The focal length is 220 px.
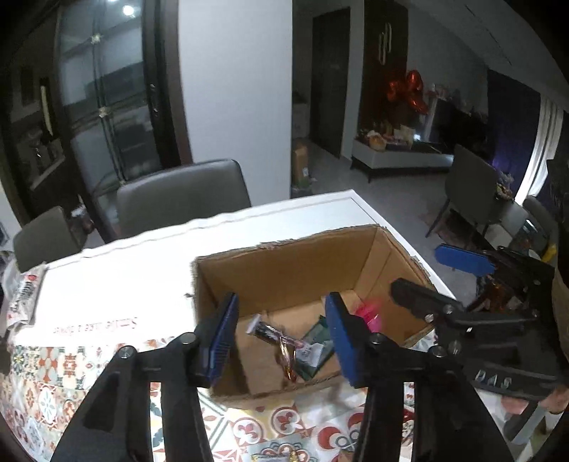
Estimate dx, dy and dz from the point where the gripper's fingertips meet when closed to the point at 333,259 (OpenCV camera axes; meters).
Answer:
(0.067, -0.011, 0.147)

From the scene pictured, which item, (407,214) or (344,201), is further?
(407,214)

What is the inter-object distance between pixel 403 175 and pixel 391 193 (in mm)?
645

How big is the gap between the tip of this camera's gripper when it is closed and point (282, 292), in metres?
0.169

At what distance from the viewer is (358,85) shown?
5.915 ft

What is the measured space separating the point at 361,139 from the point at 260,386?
2.435m

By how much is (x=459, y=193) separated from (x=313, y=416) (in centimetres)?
151.2

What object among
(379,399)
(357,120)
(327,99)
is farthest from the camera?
(327,99)

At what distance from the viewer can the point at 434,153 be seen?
7.047 feet

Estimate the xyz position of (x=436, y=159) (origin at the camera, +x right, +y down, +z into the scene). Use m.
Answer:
(2.060, -1.102, 2.222)

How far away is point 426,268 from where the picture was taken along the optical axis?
1.278 feet

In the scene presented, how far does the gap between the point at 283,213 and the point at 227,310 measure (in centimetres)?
43.9

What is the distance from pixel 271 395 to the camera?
12.6 centimetres

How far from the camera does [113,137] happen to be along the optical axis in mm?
886

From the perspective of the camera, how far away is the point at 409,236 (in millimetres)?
1549

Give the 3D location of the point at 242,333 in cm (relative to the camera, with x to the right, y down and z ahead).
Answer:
(-5.8, 13.4, 29.6)

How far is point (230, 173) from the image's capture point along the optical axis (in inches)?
21.15

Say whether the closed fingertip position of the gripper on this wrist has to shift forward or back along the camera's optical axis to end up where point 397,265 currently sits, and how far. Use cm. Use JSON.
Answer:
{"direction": "forward", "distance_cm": 11.2}

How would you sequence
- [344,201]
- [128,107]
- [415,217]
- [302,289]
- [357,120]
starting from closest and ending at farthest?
[302,289], [344,201], [128,107], [415,217], [357,120]

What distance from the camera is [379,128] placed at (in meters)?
2.070

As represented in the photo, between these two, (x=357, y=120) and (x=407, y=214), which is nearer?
(x=407, y=214)

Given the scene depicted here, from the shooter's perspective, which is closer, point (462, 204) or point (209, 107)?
point (209, 107)

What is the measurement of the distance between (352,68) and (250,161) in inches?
70.74

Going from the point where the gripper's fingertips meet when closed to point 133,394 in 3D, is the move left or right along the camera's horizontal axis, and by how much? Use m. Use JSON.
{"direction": "left", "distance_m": 0.051}

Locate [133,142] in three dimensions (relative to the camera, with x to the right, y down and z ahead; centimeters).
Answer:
(-87.4, -58.2, 96.9)

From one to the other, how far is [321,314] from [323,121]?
3061mm

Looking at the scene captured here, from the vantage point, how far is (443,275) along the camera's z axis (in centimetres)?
121.0
